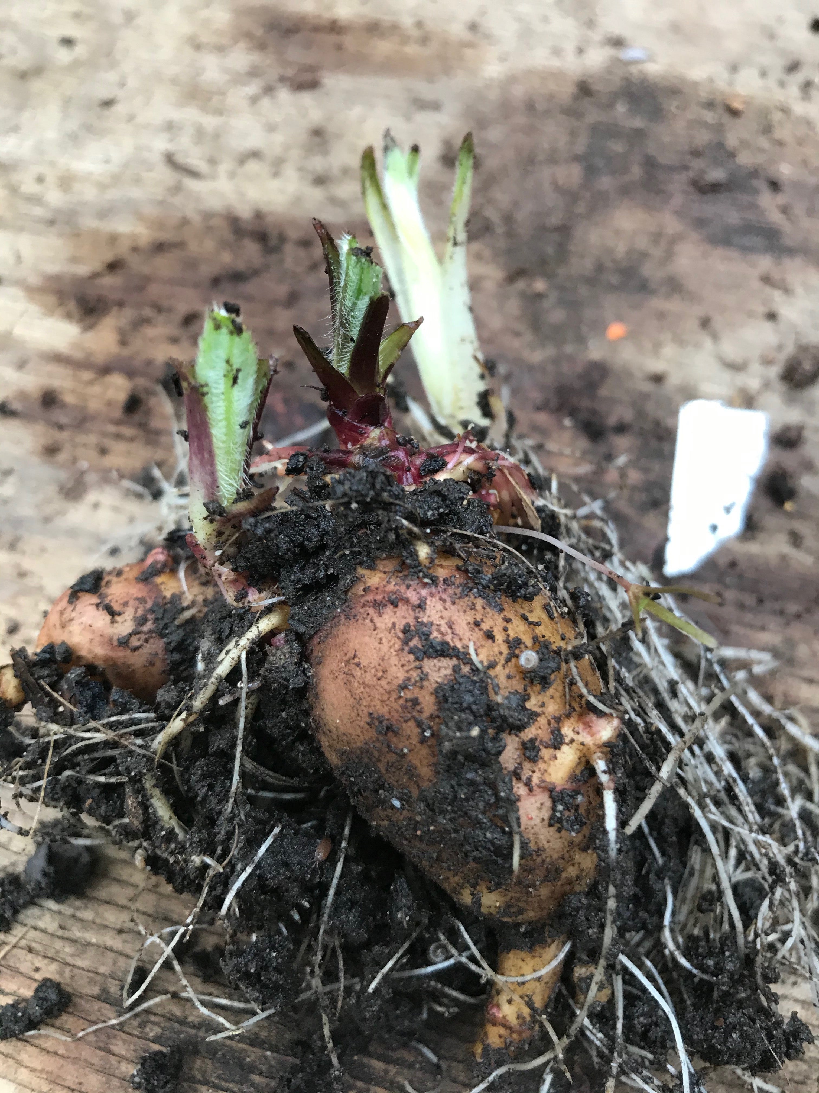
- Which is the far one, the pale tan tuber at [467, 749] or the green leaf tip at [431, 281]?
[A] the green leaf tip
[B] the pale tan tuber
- [A]
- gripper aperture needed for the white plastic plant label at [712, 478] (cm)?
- 1.1 cm.
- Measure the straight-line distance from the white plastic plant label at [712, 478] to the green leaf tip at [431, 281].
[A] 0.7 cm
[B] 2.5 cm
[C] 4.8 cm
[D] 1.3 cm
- [C]
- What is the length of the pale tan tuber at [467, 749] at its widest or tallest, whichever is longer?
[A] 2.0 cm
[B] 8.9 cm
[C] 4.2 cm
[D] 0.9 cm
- [C]
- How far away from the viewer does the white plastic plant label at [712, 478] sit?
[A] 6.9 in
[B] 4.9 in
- [B]
